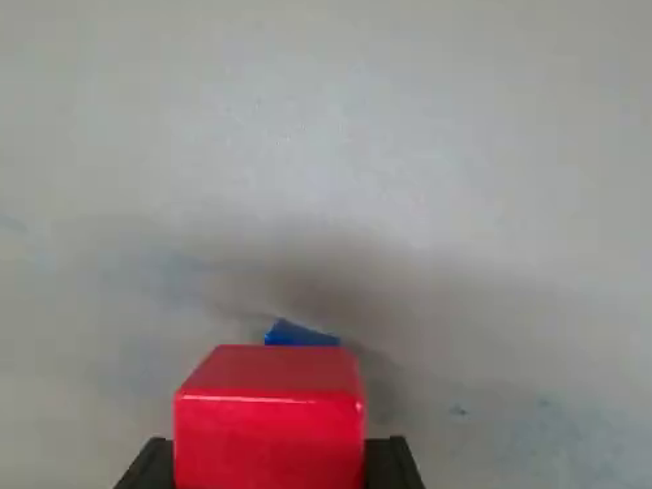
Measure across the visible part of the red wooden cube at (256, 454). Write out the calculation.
Actual span ≈ 4.4 cm
Edges: (175, 453), (363, 457)
Span in the image = √((363 - 175)² + (457 - 453)²) = 188 px
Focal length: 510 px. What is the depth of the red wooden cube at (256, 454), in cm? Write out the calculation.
Distance from the camera = focal length × actual span / span in the image = 510 × 4.4 / 188 = 11.9 cm
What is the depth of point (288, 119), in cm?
22.1
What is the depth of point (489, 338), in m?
0.231
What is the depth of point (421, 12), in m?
0.212
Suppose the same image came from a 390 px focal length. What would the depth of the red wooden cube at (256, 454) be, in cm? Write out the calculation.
Distance from the camera = focal length × actual span / span in the image = 390 × 4.4 / 188 = 9.1 cm
